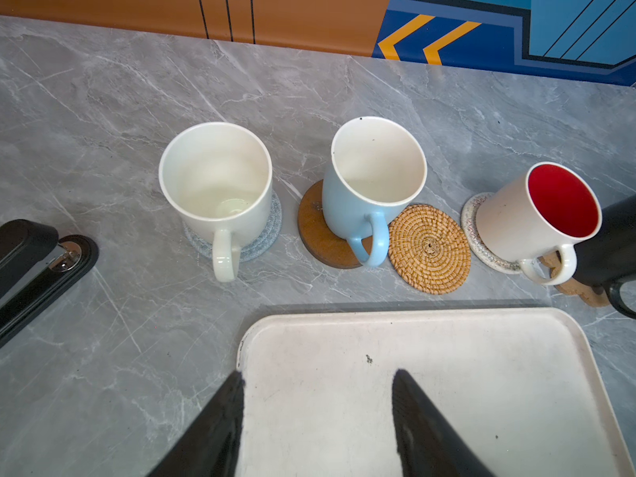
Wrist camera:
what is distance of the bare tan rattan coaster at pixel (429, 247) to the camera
12.8 inches or so.
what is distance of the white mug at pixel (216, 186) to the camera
10.6 inches or so.
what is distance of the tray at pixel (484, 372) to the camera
11.2 inches or so.
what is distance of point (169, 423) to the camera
9.2 inches or so.
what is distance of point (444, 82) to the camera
17.5 inches or so.
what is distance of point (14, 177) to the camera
11.3 inches or so.
